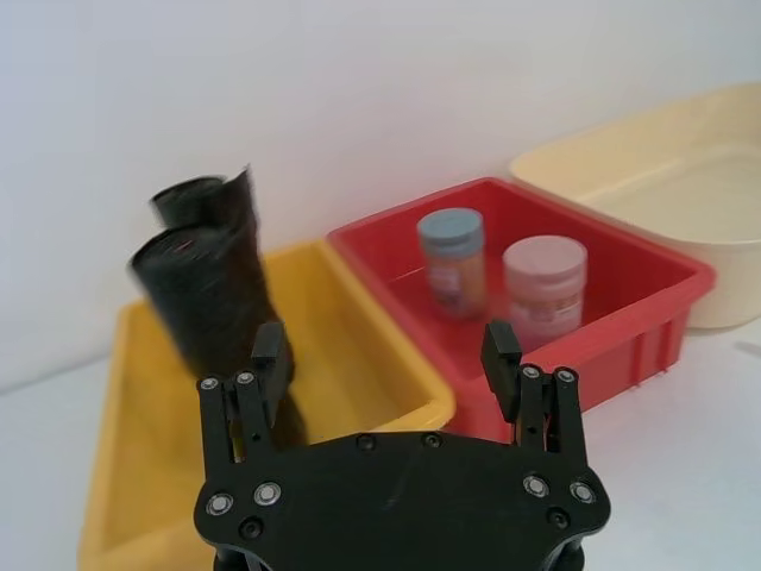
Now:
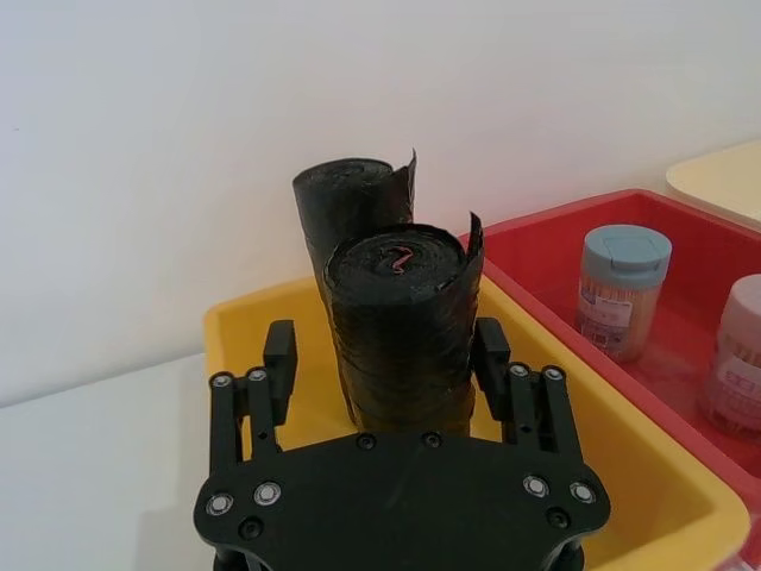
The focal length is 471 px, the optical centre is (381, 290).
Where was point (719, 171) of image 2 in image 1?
[567, 156]
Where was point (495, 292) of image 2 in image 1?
[344, 271]
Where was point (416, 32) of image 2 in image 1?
[278, 67]
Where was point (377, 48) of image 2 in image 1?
[246, 82]
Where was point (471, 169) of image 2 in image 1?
[349, 173]
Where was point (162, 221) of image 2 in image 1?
[84, 241]
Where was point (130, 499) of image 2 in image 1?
[64, 464]
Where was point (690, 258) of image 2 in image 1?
[525, 231]
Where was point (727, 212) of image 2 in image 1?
[542, 190]
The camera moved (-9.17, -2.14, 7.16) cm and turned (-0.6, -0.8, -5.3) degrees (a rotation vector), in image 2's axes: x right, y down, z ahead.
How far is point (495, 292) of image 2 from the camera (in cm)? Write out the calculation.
Same point in image 1: (344, 271)
Lens distortion: small
Corrected for the turn = (344, 271) rotated by (0.6, 0.8, 5.3) degrees = (353, 263)
Shift in x = 353 − 495 = -142 px
Pixels from centre = 353 − 381 = -28 px
Depth = (focal length × move right − pixels from centre × move ahead) / shift = (471 × (-9.17) − (-28) × 7.16) / (-142) = (-4319.07 − (-200.48)) / (-142) = -4118.59 / (-142) = 29.0 cm
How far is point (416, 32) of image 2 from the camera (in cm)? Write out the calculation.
Same point in image 1: (278, 67)
Lens distortion: small
Corrected for the turn = (278, 67) rotated by (0.6, 0.8, 5.3) degrees = (306, 53)
Shift in x = 306 − 416 = -110 px
Pixels from centre = 306 − 381 = -75 px
Depth = (focal length × move right − pixels from centre × move ahead) / shift = (471 × (-9.17) − (-75) × 7.16) / (-110) = (-4319.07 − (-537)) / (-110) = -3782.07 / (-110) = 34.4 cm
